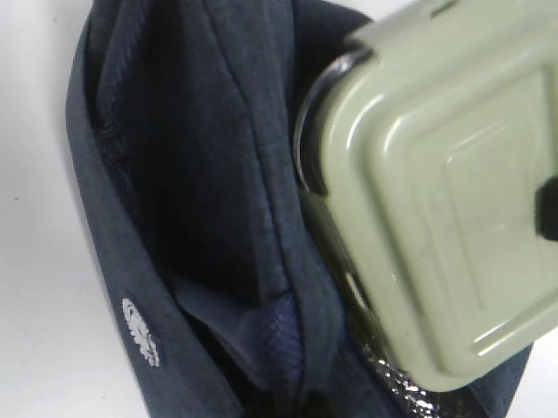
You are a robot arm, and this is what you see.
depth to the surface at (544, 387): 39 centimetres
depth reading for the surface at (11, 148): 28 centimetres
dist the surface at (282, 346) to the surface at (112, 338): 19 centimetres
